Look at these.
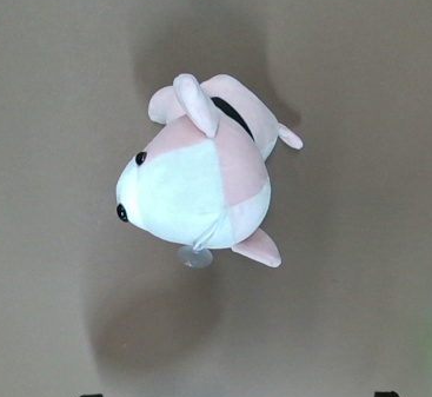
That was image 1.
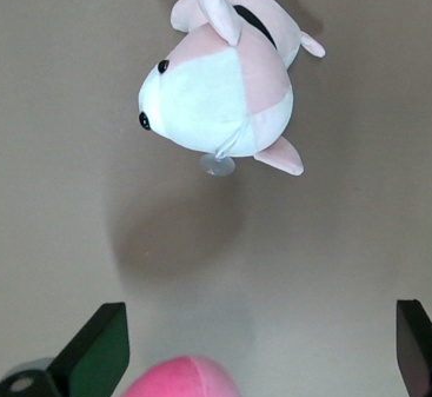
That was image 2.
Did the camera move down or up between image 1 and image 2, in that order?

down

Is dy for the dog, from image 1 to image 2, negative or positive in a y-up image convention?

positive

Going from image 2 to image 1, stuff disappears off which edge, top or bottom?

bottom

